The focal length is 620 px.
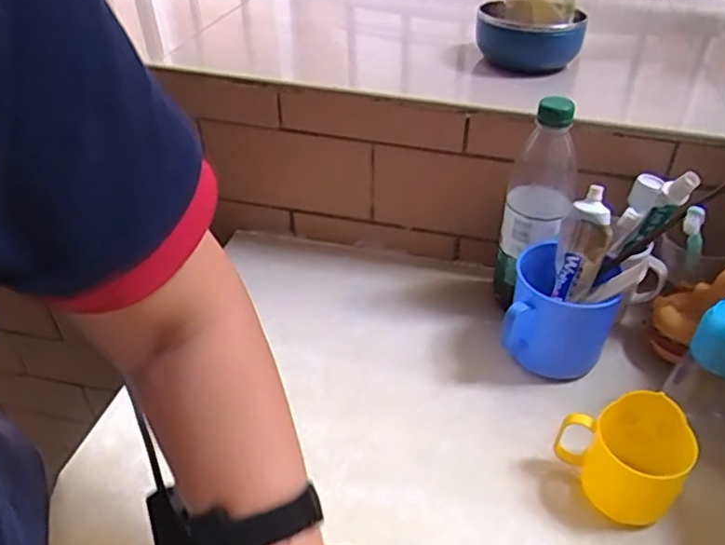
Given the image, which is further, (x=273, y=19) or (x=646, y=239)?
(x=273, y=19)

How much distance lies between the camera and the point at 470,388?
55.9 centimetres

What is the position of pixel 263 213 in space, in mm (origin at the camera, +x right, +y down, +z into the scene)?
(-113, -67, 730)

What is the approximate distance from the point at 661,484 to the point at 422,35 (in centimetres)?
82.4

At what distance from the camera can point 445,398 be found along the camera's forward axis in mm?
550

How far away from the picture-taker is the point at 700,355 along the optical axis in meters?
0.478

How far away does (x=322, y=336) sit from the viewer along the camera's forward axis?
615mm

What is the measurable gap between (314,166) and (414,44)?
0.466 m

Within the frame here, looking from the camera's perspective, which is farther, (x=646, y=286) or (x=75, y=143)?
(x=646, y=286)

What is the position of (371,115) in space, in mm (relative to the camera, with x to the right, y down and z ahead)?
(10, -158, 634)

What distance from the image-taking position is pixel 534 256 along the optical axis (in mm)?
586

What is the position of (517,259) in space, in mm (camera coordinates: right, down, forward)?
(145, -12, 571)

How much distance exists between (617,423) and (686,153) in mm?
288

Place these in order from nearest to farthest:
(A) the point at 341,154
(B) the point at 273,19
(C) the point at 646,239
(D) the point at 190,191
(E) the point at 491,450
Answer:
1. (D) the point at 190,191
2. (E) the point at 491,450
3. (C) the point at 646,239
4. (A) the point at 341,154
5. (B) the point at 273,19

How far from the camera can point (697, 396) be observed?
1.739ft

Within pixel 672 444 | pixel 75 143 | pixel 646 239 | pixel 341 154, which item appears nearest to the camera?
pixel 75 143

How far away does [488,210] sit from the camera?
647 mm

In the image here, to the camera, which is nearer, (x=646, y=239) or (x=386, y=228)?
(x=646, y=239)

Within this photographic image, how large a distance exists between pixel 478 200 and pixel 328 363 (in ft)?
0.757

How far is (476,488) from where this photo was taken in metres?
0.475

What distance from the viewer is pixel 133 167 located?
0.273m

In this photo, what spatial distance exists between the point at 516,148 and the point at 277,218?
0.291 m

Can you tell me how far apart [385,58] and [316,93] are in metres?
0.499
